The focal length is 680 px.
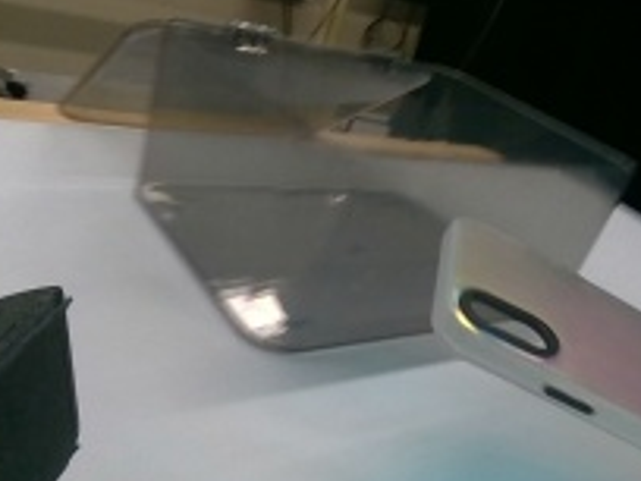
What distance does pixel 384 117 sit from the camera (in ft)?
1.590

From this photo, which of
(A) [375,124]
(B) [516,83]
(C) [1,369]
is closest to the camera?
(C) [1,369]

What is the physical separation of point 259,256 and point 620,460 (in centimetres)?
18.4

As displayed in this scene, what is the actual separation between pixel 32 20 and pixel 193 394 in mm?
1358

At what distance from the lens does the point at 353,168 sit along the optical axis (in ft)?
0.849

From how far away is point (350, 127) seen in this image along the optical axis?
18.65 inches

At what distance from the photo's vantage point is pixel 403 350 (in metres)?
0.328

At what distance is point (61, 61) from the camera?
58.01 inches

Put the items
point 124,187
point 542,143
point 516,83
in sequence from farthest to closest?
point 516,83, point 542,143, point 124,187

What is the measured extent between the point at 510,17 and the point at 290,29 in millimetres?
528

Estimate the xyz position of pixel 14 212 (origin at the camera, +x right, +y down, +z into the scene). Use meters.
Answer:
(-0.151, -0.014, 0.336)

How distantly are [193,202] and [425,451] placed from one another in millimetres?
158

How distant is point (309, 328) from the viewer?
0.296m

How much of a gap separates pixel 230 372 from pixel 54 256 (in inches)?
4.13

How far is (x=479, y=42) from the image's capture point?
1510 mm

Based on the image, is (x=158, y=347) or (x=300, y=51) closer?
(x=158, y=347)

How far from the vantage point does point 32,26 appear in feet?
4.613

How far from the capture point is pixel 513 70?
63.26 inches

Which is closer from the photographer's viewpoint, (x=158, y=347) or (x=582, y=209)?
(x=158, y=347)

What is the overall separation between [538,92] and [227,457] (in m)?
1.603

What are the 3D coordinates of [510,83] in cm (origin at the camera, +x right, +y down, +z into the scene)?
(44.8, -36.9, 162.6)

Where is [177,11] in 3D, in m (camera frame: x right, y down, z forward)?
(-0.319, -0.511, 1.544)

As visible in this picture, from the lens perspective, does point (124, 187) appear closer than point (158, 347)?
No
